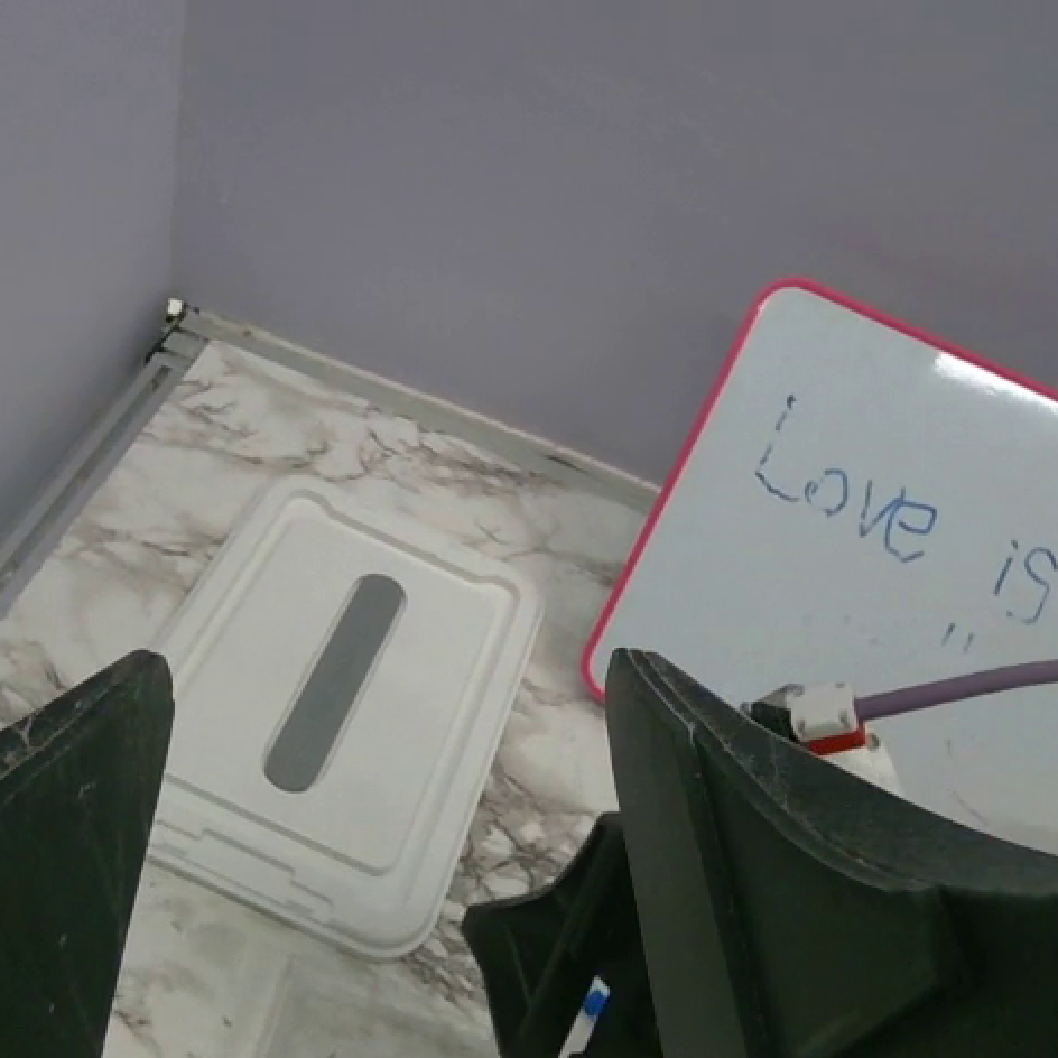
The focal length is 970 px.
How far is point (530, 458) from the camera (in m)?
0.79
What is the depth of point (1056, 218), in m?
0.59
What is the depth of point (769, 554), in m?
0.62
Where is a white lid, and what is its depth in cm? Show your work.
Position in the image: (350, 637)
Opposite edges: (163, 641), (482, 779)
Size in the image = √((482 − 163)² + (779 − 641)²) = 348 px
Actual size ≈ 21.1 cm
Depth = focal length × actual size / size in the image = 970 × 21.1 / 348 = 58.8 cm
